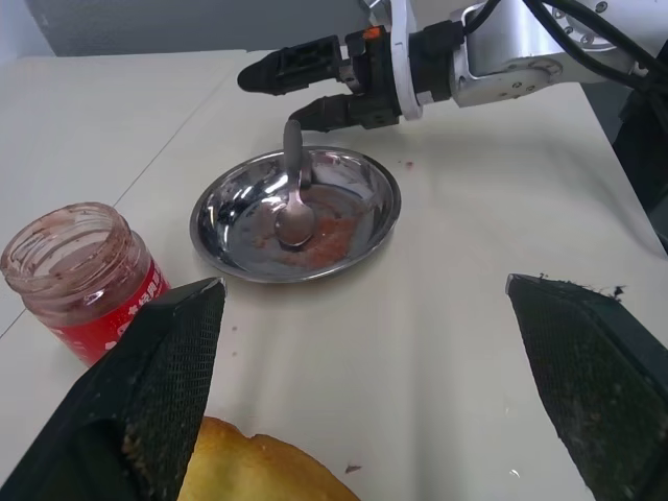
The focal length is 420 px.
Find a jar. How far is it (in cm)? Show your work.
Location: (81, 270)
Edges: (37, 318), (129, 226)
Apparent size = √((129 - 37)² + (318 - 226)²) = 130 px
Real size ≈ 5.7 cm
Distance from the camera = focal length · real size / apparent size = 420 · 5.7 / 130 = 18.4 cm
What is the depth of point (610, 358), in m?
0.063
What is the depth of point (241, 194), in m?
0.310
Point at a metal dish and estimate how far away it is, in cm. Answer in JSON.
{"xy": [353, 195], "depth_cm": 30.2}
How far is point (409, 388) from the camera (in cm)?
21.2
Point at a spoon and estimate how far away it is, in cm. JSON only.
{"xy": [295, 219], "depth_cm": 29.6}
